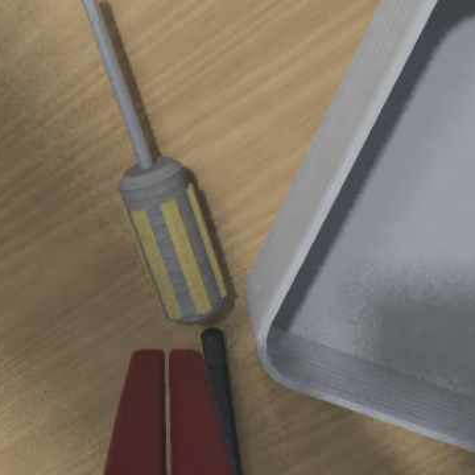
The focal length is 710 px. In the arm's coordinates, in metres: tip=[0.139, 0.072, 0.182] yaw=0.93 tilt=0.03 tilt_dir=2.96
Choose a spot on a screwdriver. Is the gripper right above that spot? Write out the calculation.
Screwdriver: pixel (162, 211)
Going straight down, the gripper lands at: (167, 209)
Gap right in the picture ≈ -0.002 m
Gap up in the picture ≈ -0.001 m
Picture right, in the arm's axes = (cos(yaw), sin(yaw)) = (cos(0.93), sin(0.93)) = (0.598, 0.802)
Picture up, in the arm's axes = (-sin(yaw), cos(yaw)) = (-0.802, 0.598)
Move = gap right × picture right + gap up × picture up = -0.002 × (0.598, 0.802) + (-0.001) × (-0.802, 0.598) = (0.000, -0.002) m
Target = tip + move = (0.139, 0.072) + (0.000, -0.002) = (0.139, 0.070) m
Length of the move = √(0.000² + (-0.002)²) = 0.002 m
Lined up (within 0.02 m)? 0.002 < 0.02, so yes
